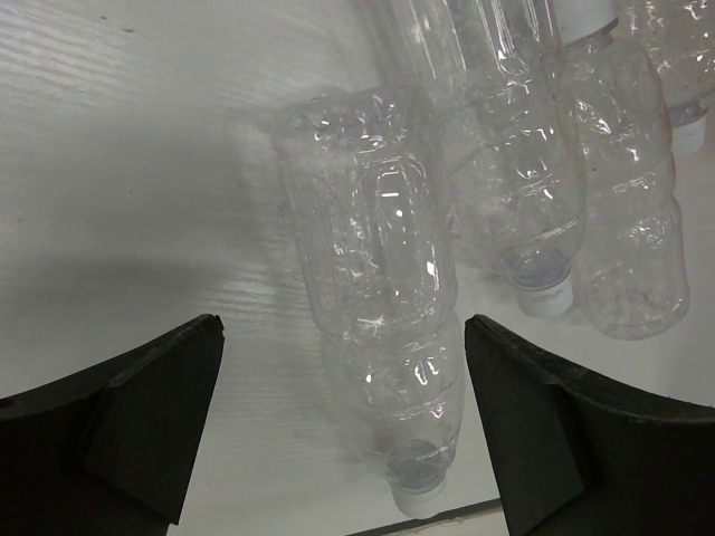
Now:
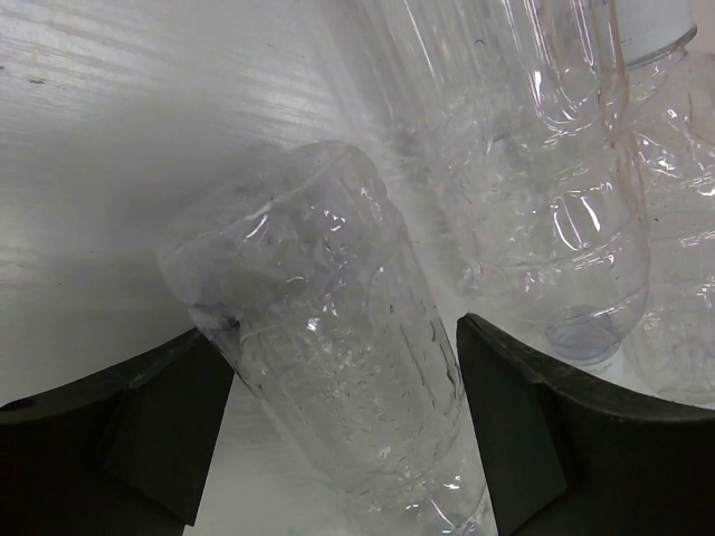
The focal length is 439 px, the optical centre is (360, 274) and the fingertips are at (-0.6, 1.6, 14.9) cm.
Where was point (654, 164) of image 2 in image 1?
[589, 123]
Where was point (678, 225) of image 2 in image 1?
[610, 174]
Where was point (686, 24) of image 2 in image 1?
[610, 15]
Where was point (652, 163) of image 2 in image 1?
[588, 122]
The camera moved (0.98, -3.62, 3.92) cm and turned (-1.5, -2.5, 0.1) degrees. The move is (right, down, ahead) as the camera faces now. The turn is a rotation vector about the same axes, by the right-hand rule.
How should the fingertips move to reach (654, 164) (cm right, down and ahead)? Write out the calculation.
Match in image 1: (589, 123)
Lens distortion: small
Without the rotation = (589, 123) rotated by (1.5, 2.5, -0.1) degrees = (616, 106)
Shift in y = 106 - 164 = -58 px
Pixels from centre = 106 - 274 = -168 px
Depth = (focal length * move down - pixels from centre * move ahead) / shift = (439 * (-3.62) - (-168) * 3.92) / (-58) = (-1589.18 - (-658.56)) / (-58) = -930.62 / (-58) = 16.0 cm
Right of the camera = (x - centre x) * depth / focal length = (654 - 360) * 16.0 / 439 = 10.7 cm
Down from the camera = (y - centre y) * depth / focal length = (164 - 274) * 16.0 / 439 = -4.0 cm
Offset = (right, down, depth) - fingertips = (10.7, -4.0, 16.0) - (-0.6, 1.6, 14.9) = (11.3, -5.6, 1.1) cm
Would closing now pinch that exact spot? no
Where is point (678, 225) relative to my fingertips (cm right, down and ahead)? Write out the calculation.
Match in image 1: (610, 174)
Lens distortion: small
Without the rotation = (610, 174) rotated by (1.5, 2.5, -0.1) degrees = (638, 159)
Shift in y = 159 - 225 = -66 px
Pixels from centre = 159 - 274 = -115 px
Depth = (focal length * move down - pixels from centre * move ahead) / shift = (439 * (-3.62) - (-115) * 3.92) / (-66) = (-1589.18 - (-450.8)) / (-66) = -1138.38 / (-66) = 17.2 cm
Right of the camera ~ 12.6 cm
Down from the camera ~ -2.0 cm
Offset = (right, down, depth) - fingertips = (12.6, -2.0, 17.2) - (-0.6, 1.6, 14.9) = (13.2, -3.6, 2.3) cm
Would closing now pinch that exact spot? no
